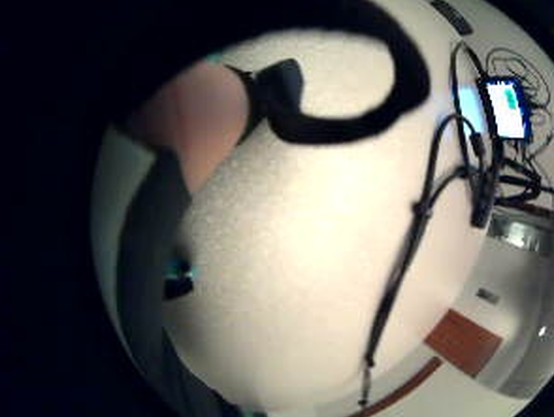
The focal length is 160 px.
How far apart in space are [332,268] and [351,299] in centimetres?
2.5

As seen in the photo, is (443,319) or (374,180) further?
(443,319)

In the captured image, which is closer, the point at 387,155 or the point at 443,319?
the point at 387,155

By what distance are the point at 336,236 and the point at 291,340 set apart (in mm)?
65

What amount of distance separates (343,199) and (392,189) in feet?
0.087

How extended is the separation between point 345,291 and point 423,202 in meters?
0.064

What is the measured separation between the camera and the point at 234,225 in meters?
0.053

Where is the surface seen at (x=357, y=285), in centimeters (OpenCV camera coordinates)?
(3.6, 3.9, 6.2)

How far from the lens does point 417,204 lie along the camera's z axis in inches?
2.28

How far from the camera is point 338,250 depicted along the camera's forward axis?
5.8 centimetres

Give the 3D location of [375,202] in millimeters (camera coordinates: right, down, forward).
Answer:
(41, -2, 55)

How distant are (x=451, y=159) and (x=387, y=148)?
0.073 meters

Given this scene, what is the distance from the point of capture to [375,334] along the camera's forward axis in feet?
0.228

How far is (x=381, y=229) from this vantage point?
0.058 metres

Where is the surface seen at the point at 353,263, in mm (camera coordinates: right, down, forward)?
(32, 25, 59)

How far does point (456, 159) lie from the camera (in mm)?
54

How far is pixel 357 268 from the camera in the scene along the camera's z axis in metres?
0.060

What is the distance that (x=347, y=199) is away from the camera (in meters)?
0.055

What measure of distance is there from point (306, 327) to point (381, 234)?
0.061 metres

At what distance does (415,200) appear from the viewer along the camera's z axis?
0.191 ft
